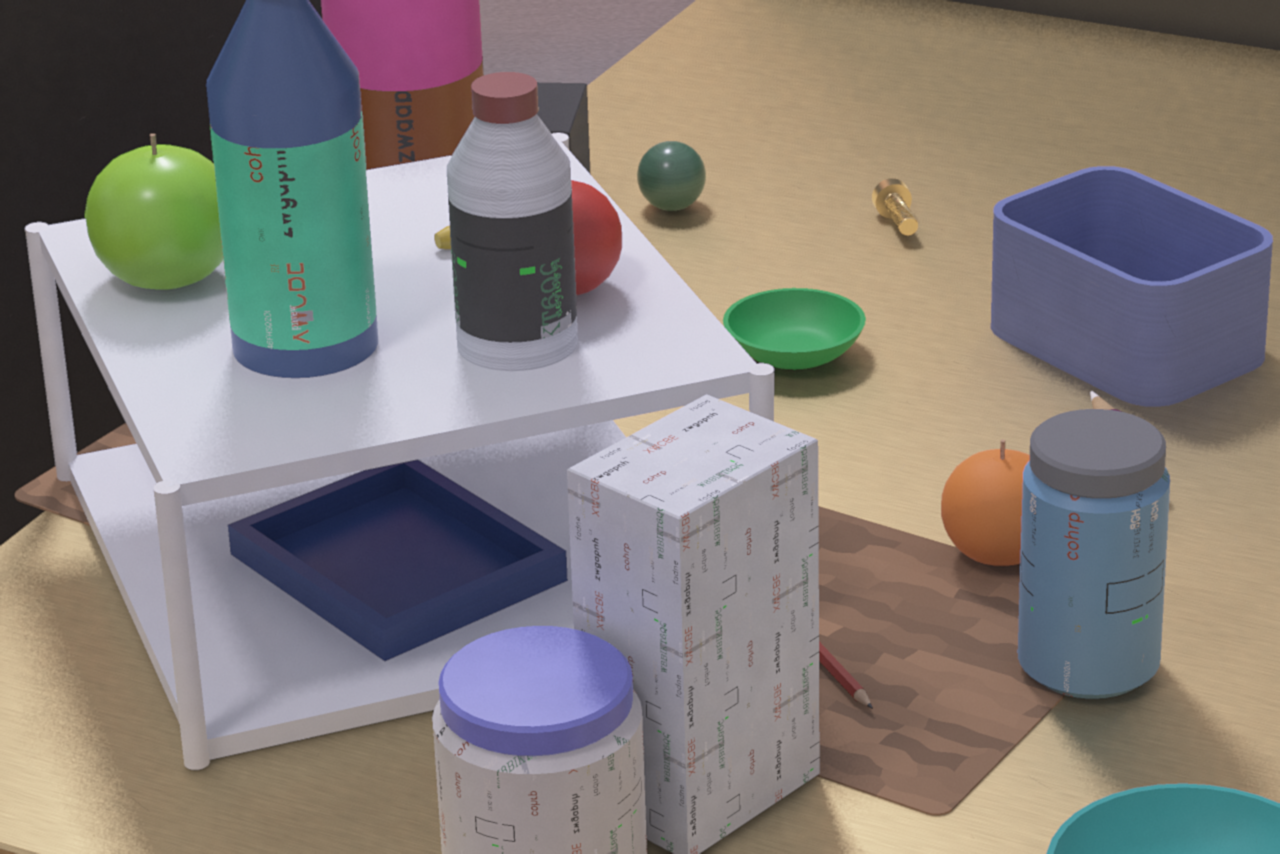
Ranking the jar at (1093, 553) and the point at (15, 52) by distance from the camera, which comes out farther?

The point at (15, 52).

I need to know which is nearer the camera, the tray at (397, 556) or the box at (707, 608).

The box.

So how far away from us is the point at (413, 179) in this picture?

Approximately 1.76 m.

The tray at (397, 556) from the jar at (1093, 553), distance?

Approximately 0.36 m.

What distance is there between the point at (413, 179) and the point at (339, 506)?

Approximately 0.18 m.

